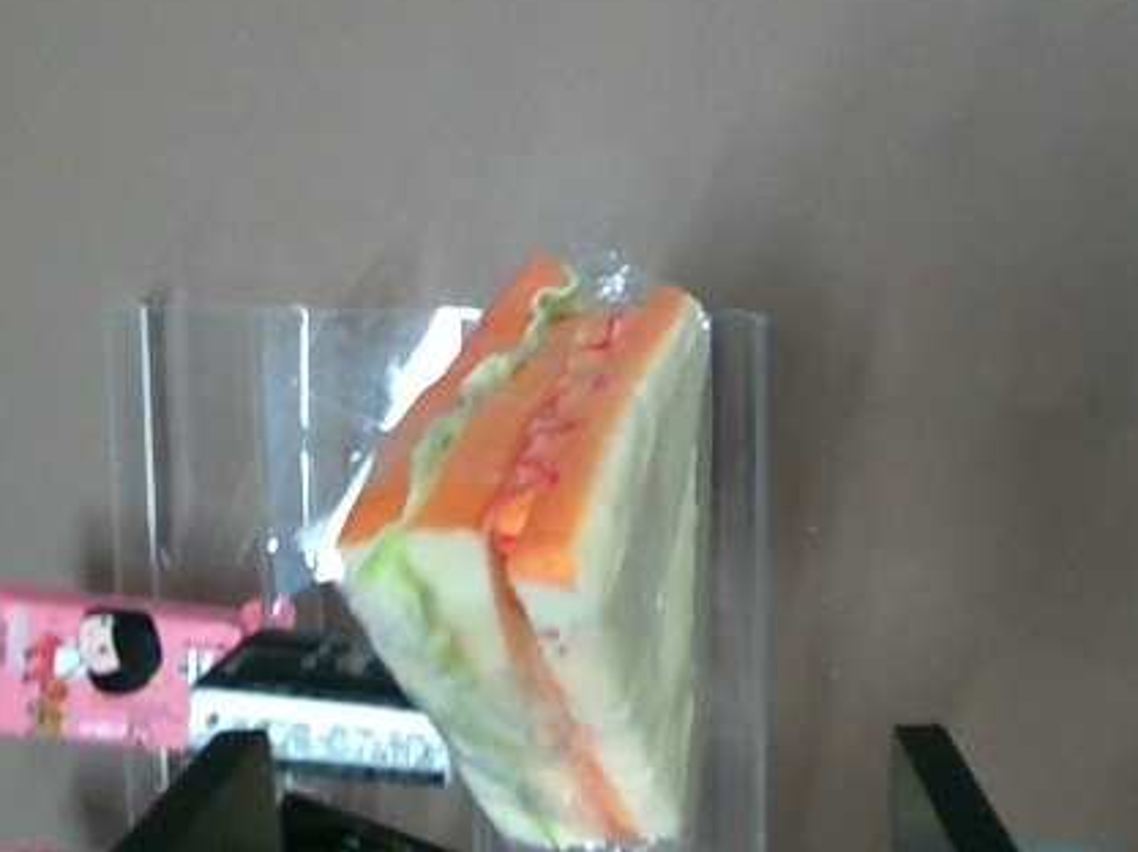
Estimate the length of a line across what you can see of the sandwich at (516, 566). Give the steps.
Actual size ≈ 14.7 cm
Endpoints: (507, 838), (528, 262)
Apparent size = √((528 - 507)² + (838 - 262)²) = 576 px
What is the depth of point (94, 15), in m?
0.418
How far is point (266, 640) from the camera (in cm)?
32.2
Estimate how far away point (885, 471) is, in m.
0.421
